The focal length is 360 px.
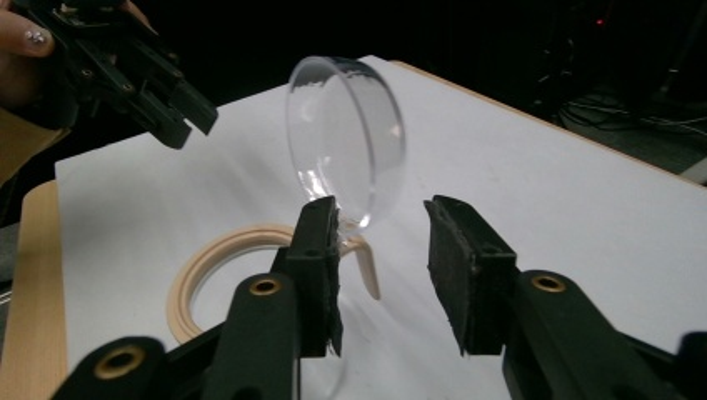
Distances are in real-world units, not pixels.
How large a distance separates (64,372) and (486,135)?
434mm

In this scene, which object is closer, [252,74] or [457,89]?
[457,89]

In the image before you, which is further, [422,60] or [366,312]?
[422,60]

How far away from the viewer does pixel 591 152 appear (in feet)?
1.244

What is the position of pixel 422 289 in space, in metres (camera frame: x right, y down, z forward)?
(0.052, 0.067, 0.272)

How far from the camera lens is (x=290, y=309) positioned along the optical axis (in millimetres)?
63

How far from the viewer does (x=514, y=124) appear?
16.94 inches

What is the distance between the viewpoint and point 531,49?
1.489m

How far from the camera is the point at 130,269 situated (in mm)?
309

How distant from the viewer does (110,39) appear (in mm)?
259

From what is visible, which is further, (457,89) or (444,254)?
(457,89)

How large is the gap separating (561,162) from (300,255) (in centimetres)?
37.5

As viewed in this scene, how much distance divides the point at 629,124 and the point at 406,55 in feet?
3.760

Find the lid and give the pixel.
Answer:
(350,139)

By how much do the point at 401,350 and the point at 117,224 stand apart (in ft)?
0.975

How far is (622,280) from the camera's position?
26.3 cm

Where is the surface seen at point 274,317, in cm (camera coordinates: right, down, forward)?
(-1.3, 2.0, 6.1)

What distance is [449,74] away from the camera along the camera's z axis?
140.5 centimetres
